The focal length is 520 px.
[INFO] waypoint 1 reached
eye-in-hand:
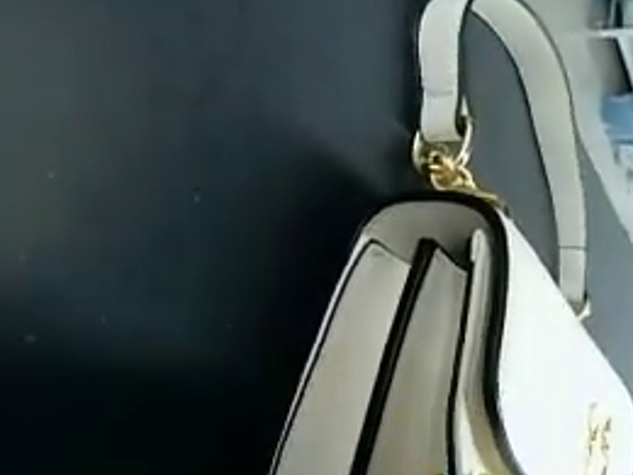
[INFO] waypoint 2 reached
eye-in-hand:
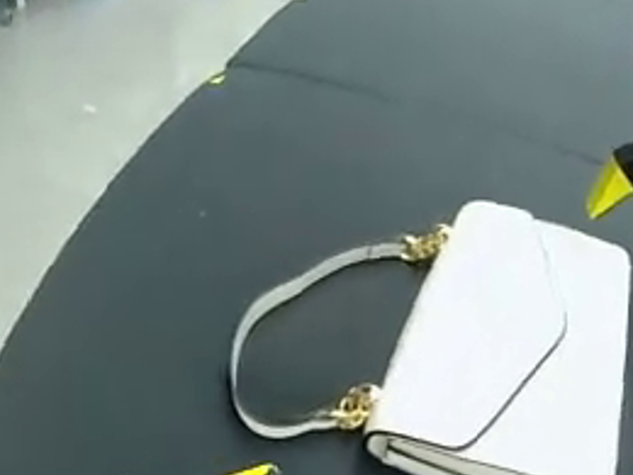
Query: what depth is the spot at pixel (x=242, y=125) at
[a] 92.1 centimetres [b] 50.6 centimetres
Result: [b] 50.6 centimetres
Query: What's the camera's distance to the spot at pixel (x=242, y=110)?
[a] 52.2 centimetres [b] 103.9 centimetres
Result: [a] 52.2 centimetres
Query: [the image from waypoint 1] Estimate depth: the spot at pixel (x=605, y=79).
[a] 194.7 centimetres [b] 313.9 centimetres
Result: [b] 313.9 centimetres
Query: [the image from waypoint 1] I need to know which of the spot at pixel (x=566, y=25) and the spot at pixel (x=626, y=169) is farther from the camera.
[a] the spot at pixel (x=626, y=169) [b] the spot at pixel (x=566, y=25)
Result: [a] the spot at pixel (x=626, y=169)
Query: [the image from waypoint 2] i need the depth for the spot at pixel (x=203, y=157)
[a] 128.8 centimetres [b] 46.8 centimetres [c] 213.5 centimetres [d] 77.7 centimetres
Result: [b] 46.8 centimetres
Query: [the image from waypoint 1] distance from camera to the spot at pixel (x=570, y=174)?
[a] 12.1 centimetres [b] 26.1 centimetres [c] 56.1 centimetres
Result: [b] 26.1 centimetres
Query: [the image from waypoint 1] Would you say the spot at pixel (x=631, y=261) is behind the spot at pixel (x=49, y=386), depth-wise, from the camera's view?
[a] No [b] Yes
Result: [b] Yes
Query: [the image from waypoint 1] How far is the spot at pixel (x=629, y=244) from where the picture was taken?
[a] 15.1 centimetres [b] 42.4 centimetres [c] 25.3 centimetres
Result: [b] 42.4 centimetres
